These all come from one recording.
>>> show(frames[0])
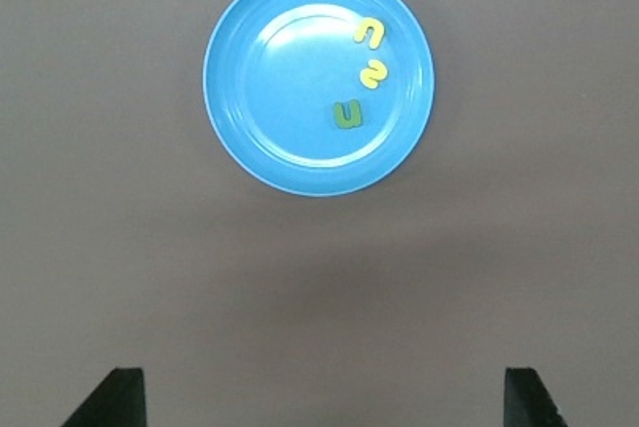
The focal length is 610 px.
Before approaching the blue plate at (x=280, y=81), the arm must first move 6 centimetres left and 9 centimetres up.
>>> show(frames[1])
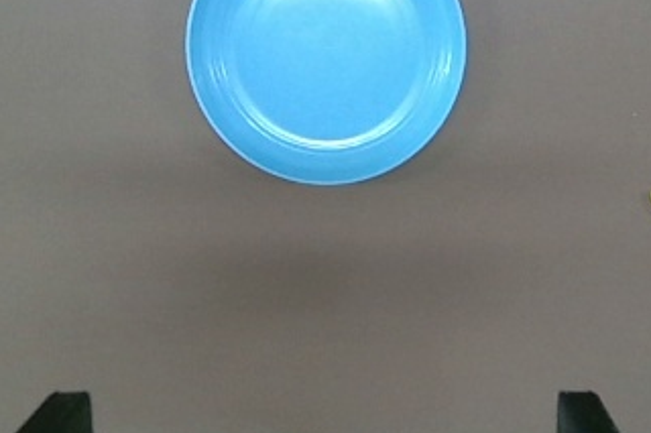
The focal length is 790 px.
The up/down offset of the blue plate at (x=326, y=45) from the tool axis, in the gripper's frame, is 7 centimetres up.
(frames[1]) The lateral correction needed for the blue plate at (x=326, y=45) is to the left.
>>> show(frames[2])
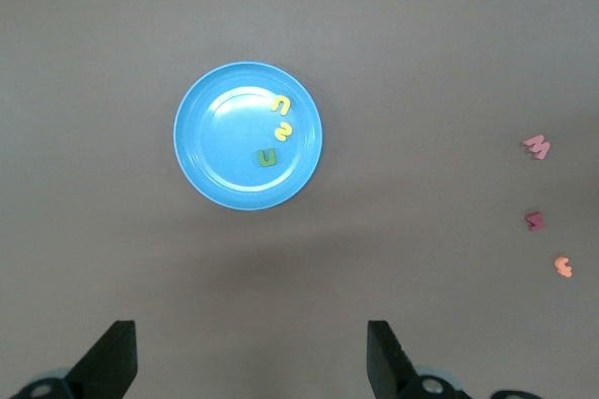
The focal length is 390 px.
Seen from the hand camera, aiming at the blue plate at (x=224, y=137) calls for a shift up.
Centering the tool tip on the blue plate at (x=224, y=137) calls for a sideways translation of 6 centimetres left.
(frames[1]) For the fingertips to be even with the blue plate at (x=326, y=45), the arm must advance 42 centimetres.
